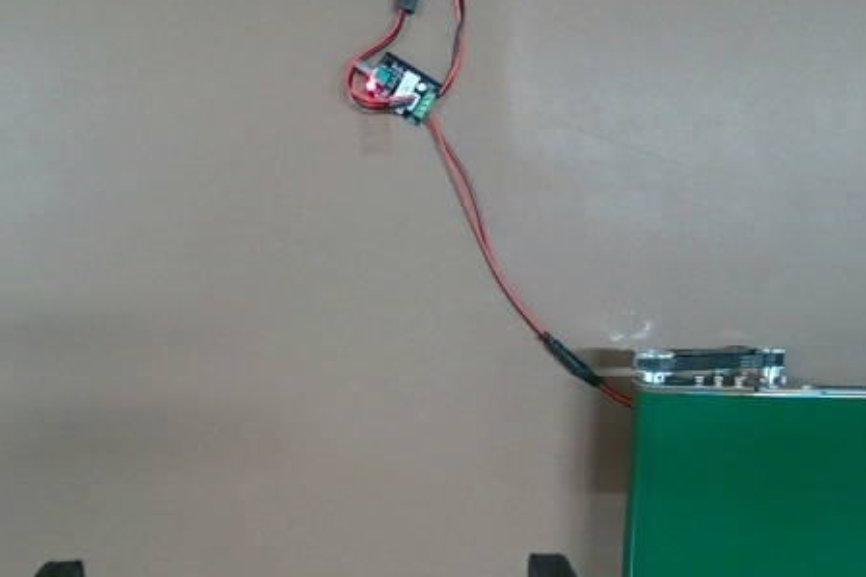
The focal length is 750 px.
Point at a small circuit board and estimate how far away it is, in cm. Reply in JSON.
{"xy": [398, 80], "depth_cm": 55.2}
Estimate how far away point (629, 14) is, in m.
0.56
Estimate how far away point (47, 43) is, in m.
0.56
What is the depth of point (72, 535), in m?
0.60
